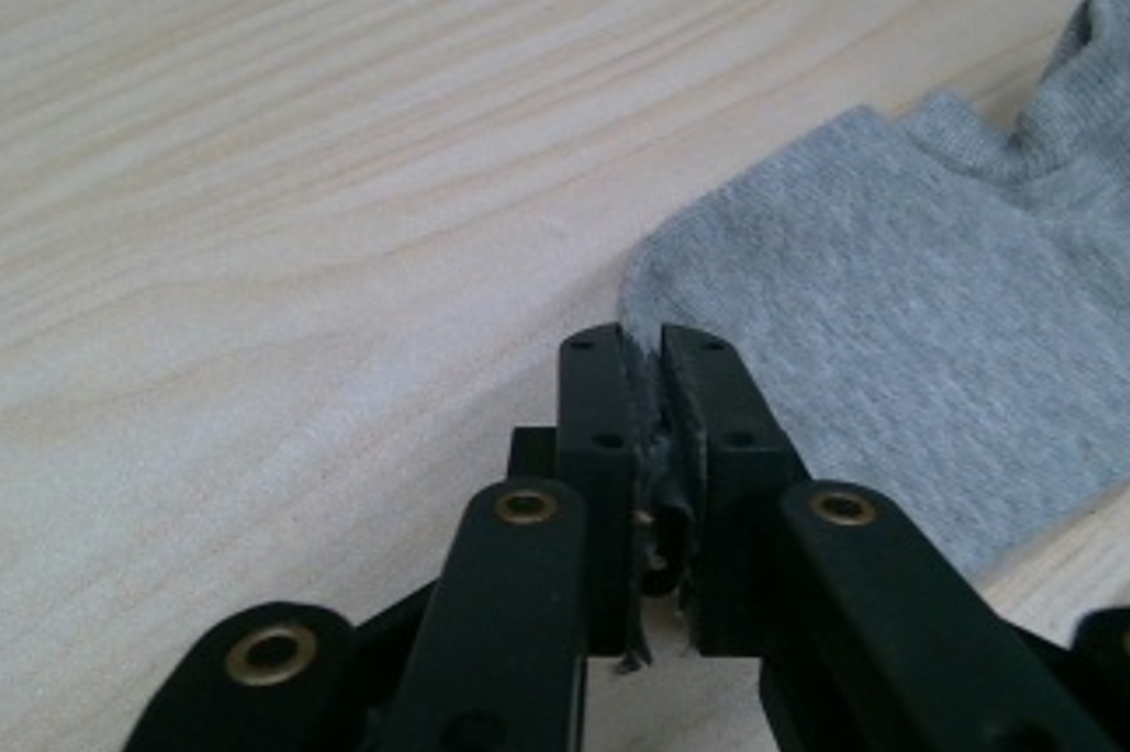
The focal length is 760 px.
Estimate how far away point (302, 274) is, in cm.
13.2
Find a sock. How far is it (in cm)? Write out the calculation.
Position in the image: (995, 299)
Edge pixels: (899, 124), (1122, 480)
Span in pixels = sqrt((1122 - 899)^2 + (480 - 124)^2) = 420 px
Physical span ≈ 7.5 cm
Depth = focal length * physical span / span in pixels = 760 * 7.5 / 420 = 13.6 cm
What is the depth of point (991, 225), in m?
0.137
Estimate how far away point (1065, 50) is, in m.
0.151
